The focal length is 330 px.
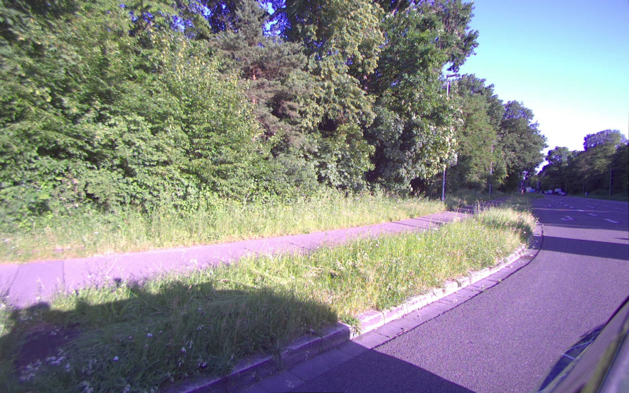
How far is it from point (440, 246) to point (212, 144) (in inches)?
250

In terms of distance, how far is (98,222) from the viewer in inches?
279

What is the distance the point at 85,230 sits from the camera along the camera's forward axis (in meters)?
6.69

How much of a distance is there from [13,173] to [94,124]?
1914 mm

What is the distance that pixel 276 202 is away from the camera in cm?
1072

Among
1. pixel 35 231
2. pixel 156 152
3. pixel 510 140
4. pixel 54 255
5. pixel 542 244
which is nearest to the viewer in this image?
pixel 54 255

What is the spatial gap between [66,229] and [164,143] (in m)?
3.07

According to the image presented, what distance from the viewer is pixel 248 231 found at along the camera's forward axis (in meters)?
8.38

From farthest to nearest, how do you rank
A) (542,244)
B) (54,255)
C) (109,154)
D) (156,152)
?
(542,244) > (156,152) > (109,154) > (54,255)

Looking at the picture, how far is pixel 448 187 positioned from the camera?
25.8 metres

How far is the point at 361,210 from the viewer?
12673mm

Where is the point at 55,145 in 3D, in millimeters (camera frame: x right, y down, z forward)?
(-5151, -914, 6586)

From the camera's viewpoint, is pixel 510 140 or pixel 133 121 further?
pixel 510 140

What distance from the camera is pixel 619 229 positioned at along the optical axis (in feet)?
42.8

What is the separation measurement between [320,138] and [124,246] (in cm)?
1156

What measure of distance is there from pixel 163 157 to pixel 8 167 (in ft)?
9.70

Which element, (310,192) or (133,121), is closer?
(133,121)

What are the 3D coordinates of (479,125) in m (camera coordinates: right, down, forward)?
(24.42, -9.32, 47.04)

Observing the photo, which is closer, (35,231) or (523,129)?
(35,231)

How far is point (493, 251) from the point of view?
272 inches

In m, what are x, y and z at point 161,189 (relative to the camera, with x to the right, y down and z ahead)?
(-3.77, -0.08, 8.24)

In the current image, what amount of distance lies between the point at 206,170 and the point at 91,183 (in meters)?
2.86

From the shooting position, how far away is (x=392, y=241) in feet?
20.1
